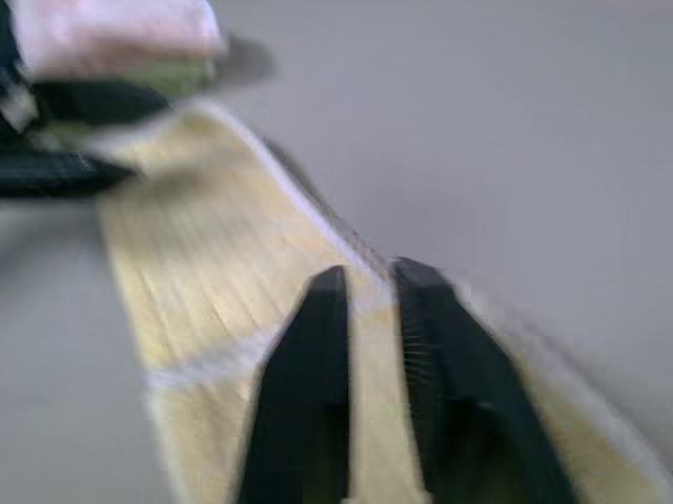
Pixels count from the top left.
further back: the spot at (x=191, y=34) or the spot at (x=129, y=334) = The spot at (x=191, y=34).
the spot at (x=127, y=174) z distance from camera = 7.6in.
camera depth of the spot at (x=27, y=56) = 13.4in.
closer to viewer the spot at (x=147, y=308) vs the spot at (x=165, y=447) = The spot at (x=165, y=447).
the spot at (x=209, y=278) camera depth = 8.4in.
